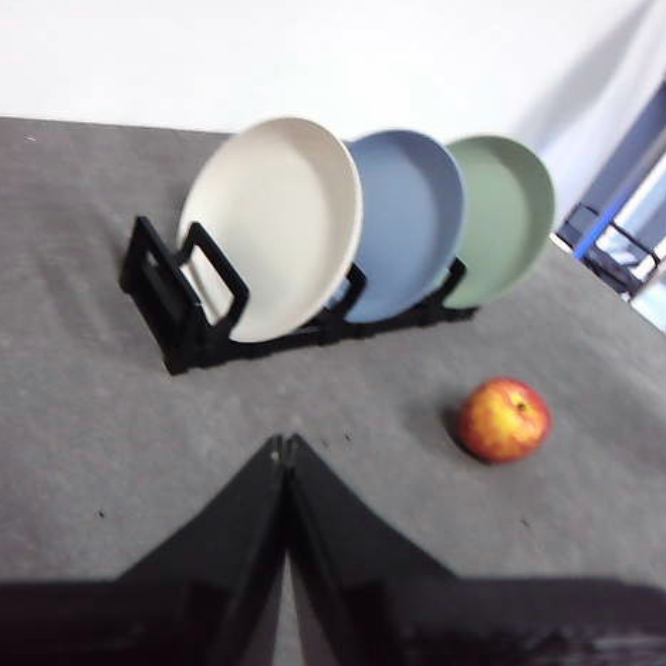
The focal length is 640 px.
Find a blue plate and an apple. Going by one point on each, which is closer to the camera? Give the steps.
Blue plate: at (408, 172), depth ~ 65.3 cm
Apple: at (506, 418), depth ~ 55.7 cm
Comparison: 55.7 < 65.3
Answer: apple
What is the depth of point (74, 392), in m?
0.489
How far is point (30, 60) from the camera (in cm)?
72.9
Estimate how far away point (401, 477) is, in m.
0.540
